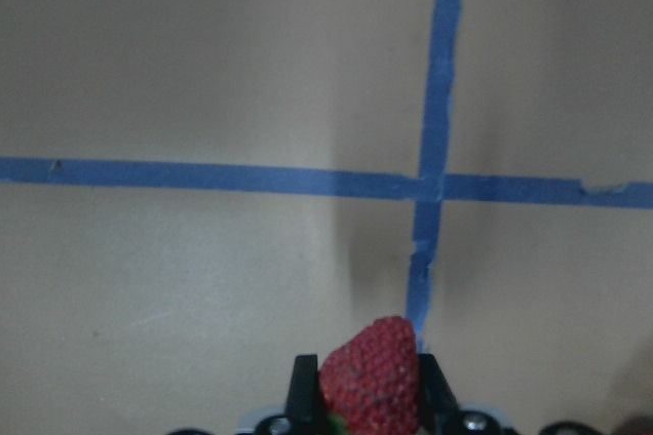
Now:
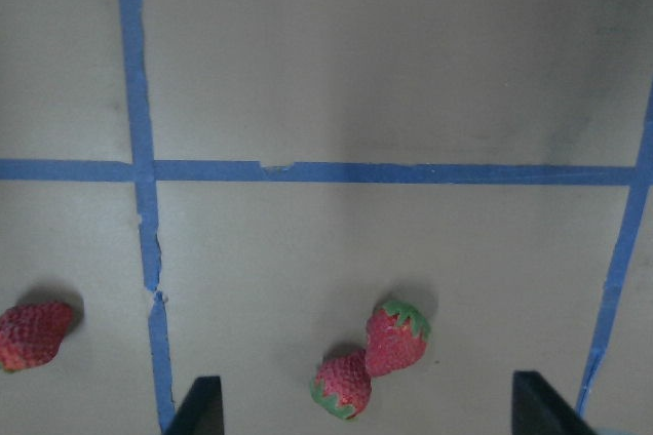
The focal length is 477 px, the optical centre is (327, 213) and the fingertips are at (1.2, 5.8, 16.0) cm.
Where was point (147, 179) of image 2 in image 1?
[432, 197]
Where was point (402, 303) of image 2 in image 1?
out of view
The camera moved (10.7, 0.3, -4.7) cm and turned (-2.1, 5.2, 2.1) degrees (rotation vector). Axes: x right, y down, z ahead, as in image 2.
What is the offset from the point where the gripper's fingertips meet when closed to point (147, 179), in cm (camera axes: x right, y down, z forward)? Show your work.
In image 1: (432, 197)
Lens distortion: small
With the camera's turn undone = (432, 197) rotated by (2.1, -5.2, -2.1) degrees = (387, 177)
Shift in x = 387 - 147 = 240 px
Pixels from centre = 387 - 327 = 60 px
Depth = (focal length × move right - pixels from centre × move ahead) / shift = (477 × 10.7 - 60 × (-4.7)) / 240 = (5103.9 - (-282)) / 240 = 5385.9 / 240 = 22.4 cm
Right of the camera = (x - centre x) × depth / focal length = (147 - 327) × 22.4 / 477 = -8.5 cm
Down from the camera = (y - centre y) × depth / focal length = (179 - 213) × 22.4 / 477 = -1.6 cm
From the fingertips = (right, down, depth) - fingertips = (-8.5, -1.6, 22.4) - (1.2, 5.8, 16.0) = (-9.7, -7.4, 6.4) cm
Would the fingertips close on that exact spot? no
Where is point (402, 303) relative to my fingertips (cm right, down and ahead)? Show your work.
In image 1: out of view, so can't triangulate
Depth by eye ≈ 23.9 cm
Right of the camera = (x - centre x) × depth / focal length = (402 - 327) × 23.9 / 477 = 3.8 cm
Down from the camera = (y - centre y) × depth / focal length = (303 - 213) × 23.9 / 477 = 4.5 cm
From the fingertips = (right, down, depth) - fingertips = (3.8, 4.5, 23.9) - (1.2, 5.8, 16.0) = (2.6, -1.3, 7.9) cm
Would the fingertips close on that exact spot? no
